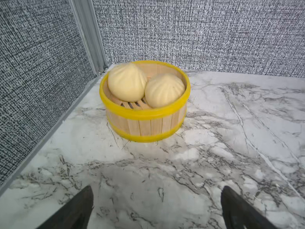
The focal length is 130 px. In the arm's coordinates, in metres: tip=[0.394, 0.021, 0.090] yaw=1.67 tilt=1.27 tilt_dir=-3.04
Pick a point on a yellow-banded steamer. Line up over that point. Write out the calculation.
Yellow-banded steamer: at (145, 124)
Spot straight below the gripper: (155, 220)
Gap right in the image ≈ -0.013 m
Gap up in the image ≈ 0.103 m
Image right, in the arm's axes = (cos(yaw), sin(yaw)) = (cos(1.67), sin(1.67)) = (-0.099, 0.995)
Image up, in the arm's axes = (-sin(yaw), cos(yaw)) = (-0.995, -0.099)
Move = gap right * image right + gap up * image up = -0.013 * (-0.099, 0.995) + 0.103 * (-0.995, -0.099) = (-0.101, -0.023) m
New position = tip + move = (0.394, 0.021) + (-0.101, -0.023) = (0.293, -0.002) m
Length of the move = sqrt((-0.101)^2 + (-0.023)^2) = 0.104 m
Lined up already (within 0.02 m)? 0.104 >= 0.02, so no
